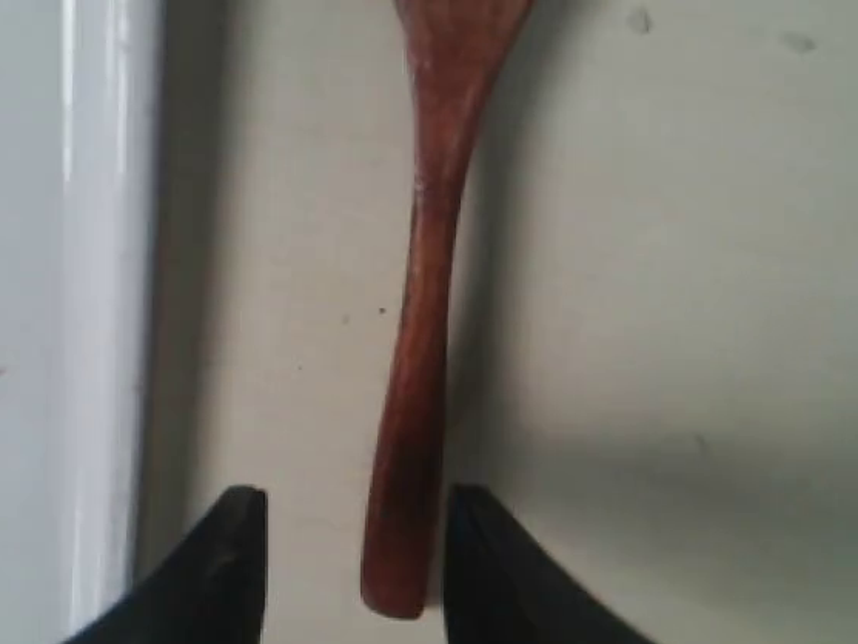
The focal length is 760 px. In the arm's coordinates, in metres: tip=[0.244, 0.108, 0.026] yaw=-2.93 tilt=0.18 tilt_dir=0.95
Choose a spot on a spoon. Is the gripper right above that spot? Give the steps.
Spoon: pixel (425, 341)
Spot straight below the gripper: (380, 425)
Gap right in the image ≈ 0.008 m
Gap up in the image ≈ 0.019 m
Image right, in the arm's axes = (cos(yaw), sin(yaw)) = (cos(-2.93), sin(-2.93)) = (-0.978, -0.210)
Image up, in the arm's axes = (-sin(yaw), cos(yaw)) = (0.210, -0.978)
Move = gap right × image right + gap up × image up = 0.008 × (-0.978, -0.210) + 0.019 × (0.210, -0.978) = (-0.004, -0.020) m
New position = tip + move = (0.244, 0.108) + (-0.004, -0.020) = (0.240, 0.088) m
Length of the move = √((-0.004)² + (-0.020)²) = 0.02040 m
Lined up (within 0.02 m)? 0.02040 ≥ 0.02, so no
